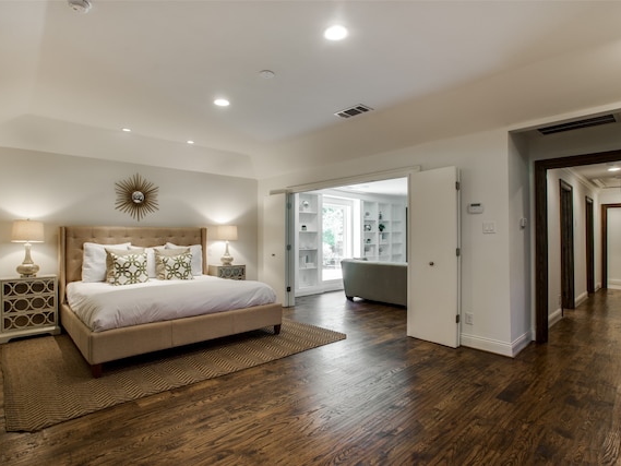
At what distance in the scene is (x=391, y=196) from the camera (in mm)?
9509

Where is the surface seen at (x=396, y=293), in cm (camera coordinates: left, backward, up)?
(-141, -580, -99)

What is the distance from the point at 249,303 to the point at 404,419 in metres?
2.14

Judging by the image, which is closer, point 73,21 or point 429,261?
point 73,21

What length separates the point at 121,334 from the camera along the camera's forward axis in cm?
299

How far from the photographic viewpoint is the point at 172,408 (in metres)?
2.41

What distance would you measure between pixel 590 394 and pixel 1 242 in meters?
6.08

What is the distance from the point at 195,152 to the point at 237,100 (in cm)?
216

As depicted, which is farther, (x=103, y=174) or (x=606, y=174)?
(x=606, y=174)

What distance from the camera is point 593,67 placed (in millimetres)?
2663

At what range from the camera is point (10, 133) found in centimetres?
397

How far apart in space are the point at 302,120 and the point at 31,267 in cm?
362

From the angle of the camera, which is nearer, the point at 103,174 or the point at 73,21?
the point at 73,21

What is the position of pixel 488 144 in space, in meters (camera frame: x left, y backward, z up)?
(-1.84, -3.69, 0.91)

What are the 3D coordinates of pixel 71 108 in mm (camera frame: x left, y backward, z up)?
(2515, -3593, 1307)

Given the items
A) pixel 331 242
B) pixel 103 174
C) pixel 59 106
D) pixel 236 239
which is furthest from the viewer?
pixel 331 242

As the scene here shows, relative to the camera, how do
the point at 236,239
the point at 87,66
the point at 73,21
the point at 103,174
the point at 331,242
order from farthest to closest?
the point at 331,242
the point at 236,239
the point at 103,174
the point at 87,66
the point at 73,21

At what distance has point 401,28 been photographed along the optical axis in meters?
2.28

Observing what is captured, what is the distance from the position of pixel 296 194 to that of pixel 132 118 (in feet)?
10.5

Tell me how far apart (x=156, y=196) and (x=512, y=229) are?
477 centimetres

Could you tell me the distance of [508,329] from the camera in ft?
11.7

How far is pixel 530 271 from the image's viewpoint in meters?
4.12

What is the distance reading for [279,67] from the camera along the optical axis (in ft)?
9.15
